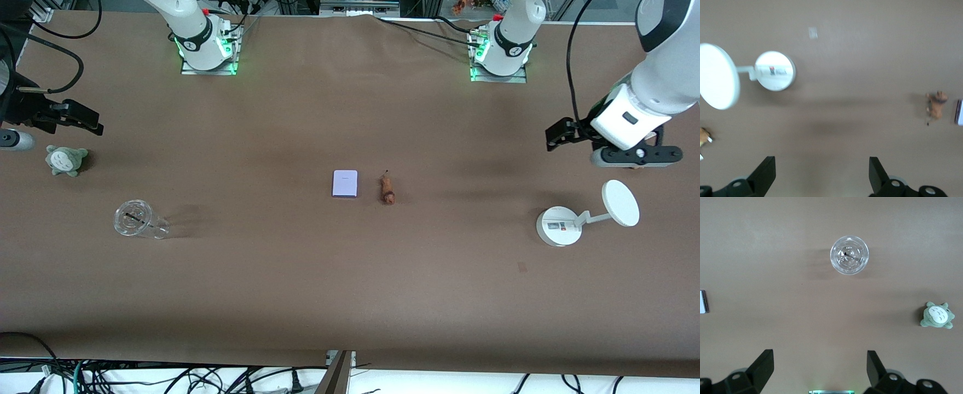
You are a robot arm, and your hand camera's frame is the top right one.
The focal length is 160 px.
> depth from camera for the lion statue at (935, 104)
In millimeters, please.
489 millimetres
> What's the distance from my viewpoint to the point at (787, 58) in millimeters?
477 millimetres
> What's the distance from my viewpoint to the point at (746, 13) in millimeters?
480 millimetres
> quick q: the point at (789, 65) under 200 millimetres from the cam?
no
